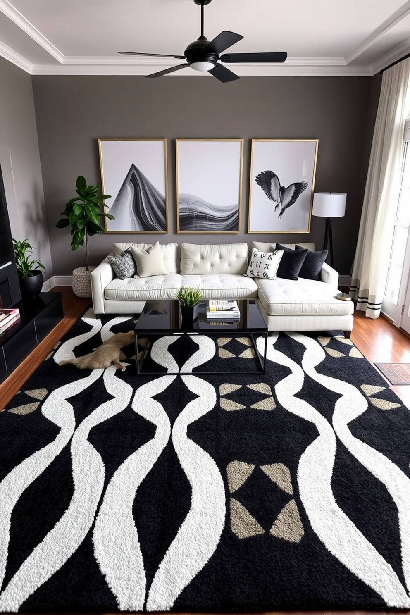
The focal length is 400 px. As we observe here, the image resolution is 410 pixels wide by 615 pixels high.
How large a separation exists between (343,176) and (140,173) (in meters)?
2.68

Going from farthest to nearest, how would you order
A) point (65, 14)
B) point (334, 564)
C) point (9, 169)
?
1. point (9, 169)
2. point (65, 14)
3. point (334, 564)

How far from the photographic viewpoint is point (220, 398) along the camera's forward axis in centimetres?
301

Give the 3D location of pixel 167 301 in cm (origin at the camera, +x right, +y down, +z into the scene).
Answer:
(-37, -5, 398)

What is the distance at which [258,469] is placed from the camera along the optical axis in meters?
2.29

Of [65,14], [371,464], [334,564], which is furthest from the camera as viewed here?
[65,14]

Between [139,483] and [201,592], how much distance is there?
67 centimetres

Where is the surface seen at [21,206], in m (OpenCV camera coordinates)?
(-2.18, -1.21, 4.81)

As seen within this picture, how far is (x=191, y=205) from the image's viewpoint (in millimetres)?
5375

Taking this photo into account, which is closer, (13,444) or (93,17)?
(13,444)

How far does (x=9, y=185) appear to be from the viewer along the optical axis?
453 cm

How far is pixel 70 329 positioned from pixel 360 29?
411cm

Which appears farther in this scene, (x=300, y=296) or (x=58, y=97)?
(x=58, y=97)

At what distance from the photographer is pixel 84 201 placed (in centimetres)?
493

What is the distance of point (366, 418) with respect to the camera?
275 centimetres

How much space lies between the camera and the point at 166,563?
1.74 metres

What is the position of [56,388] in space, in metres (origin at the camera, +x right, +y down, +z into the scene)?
(-1.15, 0.63, 3.13)

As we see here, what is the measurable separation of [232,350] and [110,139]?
321 centimetres

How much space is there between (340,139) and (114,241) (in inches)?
129

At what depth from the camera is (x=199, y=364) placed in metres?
3.53

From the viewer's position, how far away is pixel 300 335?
4.14 metres

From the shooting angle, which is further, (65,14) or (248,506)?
(65,14)

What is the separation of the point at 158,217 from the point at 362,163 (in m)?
2.78
